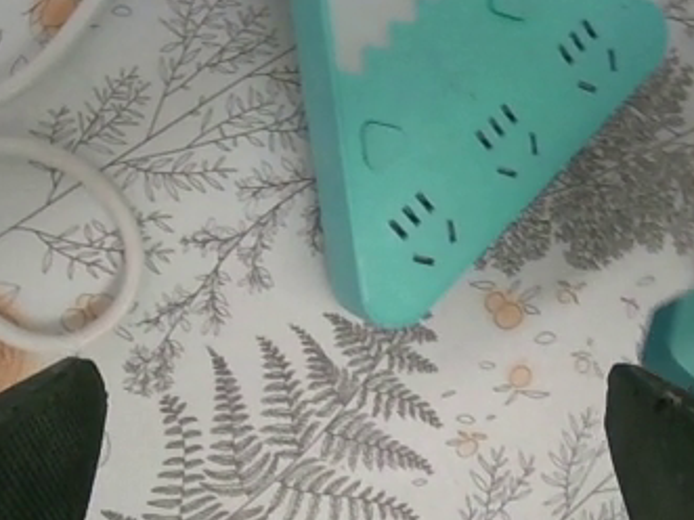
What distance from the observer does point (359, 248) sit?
0.267 metres

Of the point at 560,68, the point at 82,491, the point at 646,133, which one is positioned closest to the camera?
the point at 82,491

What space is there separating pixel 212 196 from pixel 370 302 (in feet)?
0.228

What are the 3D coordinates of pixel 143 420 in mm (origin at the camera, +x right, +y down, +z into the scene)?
(-72, 57, 289)

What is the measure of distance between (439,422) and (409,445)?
1.4 cm

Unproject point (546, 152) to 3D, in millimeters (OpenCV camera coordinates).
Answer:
(69, -37, 285)

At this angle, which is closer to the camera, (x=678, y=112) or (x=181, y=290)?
(x=181, y=290)

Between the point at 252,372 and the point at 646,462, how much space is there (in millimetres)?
188

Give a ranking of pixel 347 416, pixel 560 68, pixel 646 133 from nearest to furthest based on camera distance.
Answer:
pixel 560 68
pixel 347 416
pixel 646 133

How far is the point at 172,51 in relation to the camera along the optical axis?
0.288 meters

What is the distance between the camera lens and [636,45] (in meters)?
0.290

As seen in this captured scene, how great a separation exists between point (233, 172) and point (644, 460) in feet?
0.647

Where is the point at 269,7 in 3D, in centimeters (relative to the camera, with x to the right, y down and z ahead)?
(-2.8, -9.0, 29.5)

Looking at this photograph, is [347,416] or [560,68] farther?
[347,416]

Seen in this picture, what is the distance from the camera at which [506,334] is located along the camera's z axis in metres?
0.316

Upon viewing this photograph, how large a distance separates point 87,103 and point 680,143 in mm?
228

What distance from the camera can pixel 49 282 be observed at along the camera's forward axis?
0.922 ft

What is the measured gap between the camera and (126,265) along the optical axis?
28.1 centimetres

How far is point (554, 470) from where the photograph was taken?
1.054 ft

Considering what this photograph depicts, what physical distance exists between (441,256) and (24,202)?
0.468 ft

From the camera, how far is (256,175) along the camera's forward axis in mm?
295

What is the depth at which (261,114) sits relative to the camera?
0.295 meters

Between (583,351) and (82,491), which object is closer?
(82,491)
